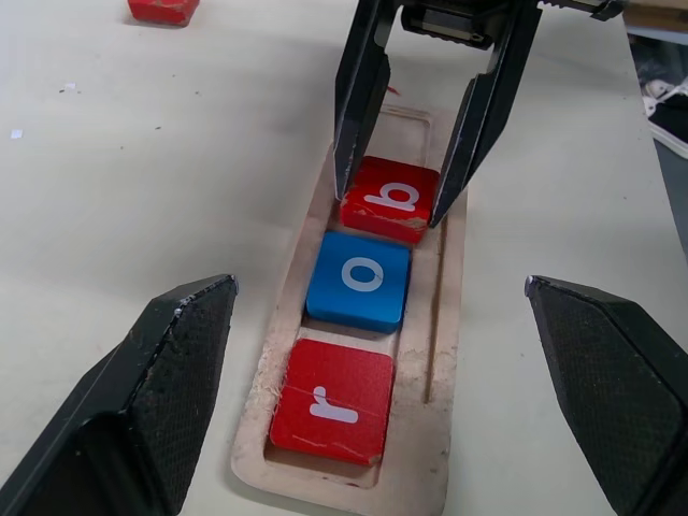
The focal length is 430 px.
Operator: How much distance separates the camera from the long pale wooden tray at (429, 354)? No need to be exact.
Robot: 14 cm
Operator: Camera distance of point (140, 96)? No need to be exact.
Robot: 20 cm
Operator: Point (85, 388) and the long pale wooden tray at (429, 354): distance? No need to be exact.
Robot: 10 cm
Operator: Give an estimate of the distance between point (183, 65) and point (271, 426). No need to be exact.
Robot: 19 cm
Operator: So is point (32, 252) further from the camera than 30 cm, would you say?
Robot: nope
